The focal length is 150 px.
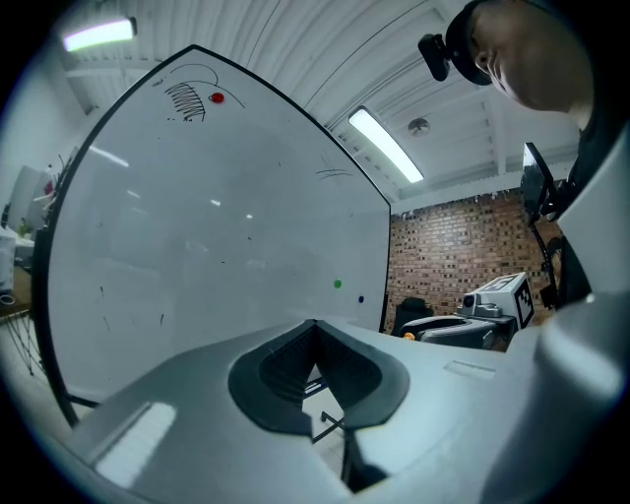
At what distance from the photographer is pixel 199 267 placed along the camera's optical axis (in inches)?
8.92

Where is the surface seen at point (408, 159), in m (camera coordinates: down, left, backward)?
(-0.963, -0.988, -1.294)

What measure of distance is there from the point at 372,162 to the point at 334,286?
7.362 feet

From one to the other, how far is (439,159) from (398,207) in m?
1.062

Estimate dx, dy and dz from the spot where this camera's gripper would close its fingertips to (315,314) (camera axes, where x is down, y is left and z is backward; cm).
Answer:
(13.7, 0.8, -30.8)

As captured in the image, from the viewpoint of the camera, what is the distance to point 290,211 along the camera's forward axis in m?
0.369

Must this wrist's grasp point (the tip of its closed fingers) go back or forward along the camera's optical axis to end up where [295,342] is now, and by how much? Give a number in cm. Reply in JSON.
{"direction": "back", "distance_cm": 2.9}

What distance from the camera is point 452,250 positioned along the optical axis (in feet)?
5.167

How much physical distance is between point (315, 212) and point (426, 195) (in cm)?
252.3

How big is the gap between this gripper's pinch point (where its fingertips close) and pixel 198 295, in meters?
0.248

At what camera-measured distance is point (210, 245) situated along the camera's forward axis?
241mm

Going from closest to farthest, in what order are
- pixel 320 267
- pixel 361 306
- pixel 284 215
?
1. pixel 284 215
2. pixel 320 267
3. pixel 361 306

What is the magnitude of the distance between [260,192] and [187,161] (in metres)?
0.163

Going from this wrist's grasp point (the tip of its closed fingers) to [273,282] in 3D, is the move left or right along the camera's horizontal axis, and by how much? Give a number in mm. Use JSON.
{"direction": "left", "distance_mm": 105}

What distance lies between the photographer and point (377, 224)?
29.14 inches

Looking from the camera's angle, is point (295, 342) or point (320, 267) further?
point (320, 267)

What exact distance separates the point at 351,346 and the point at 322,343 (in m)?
0.032

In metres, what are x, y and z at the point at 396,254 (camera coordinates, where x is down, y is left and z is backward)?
(0.074, -1.342, -2.292)

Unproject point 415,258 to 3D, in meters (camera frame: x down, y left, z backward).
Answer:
(0.127, -1.517, -1.997)

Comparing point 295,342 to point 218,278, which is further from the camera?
point 218,278

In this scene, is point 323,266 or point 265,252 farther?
point 323,266

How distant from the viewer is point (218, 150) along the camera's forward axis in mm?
241

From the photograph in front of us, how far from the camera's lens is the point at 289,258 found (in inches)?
14.35

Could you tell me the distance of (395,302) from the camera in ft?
6.846

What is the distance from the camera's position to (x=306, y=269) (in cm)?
40.1

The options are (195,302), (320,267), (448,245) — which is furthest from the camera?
(448,245)

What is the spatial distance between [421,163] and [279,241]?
2.432 metres
